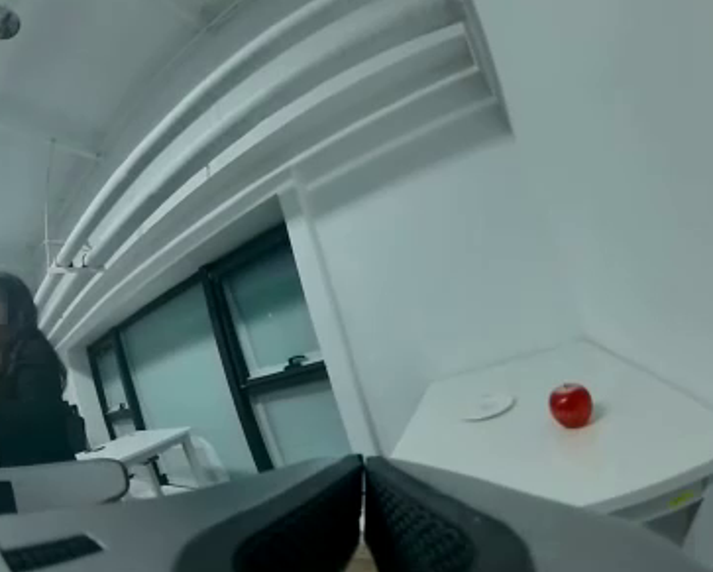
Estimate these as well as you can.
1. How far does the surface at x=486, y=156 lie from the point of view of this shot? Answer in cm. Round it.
107
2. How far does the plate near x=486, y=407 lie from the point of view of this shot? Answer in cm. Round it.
68
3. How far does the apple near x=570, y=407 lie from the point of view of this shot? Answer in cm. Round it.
42
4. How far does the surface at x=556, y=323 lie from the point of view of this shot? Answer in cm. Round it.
96
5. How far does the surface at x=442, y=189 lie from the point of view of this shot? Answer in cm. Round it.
114
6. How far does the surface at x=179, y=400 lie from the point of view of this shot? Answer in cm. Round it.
222
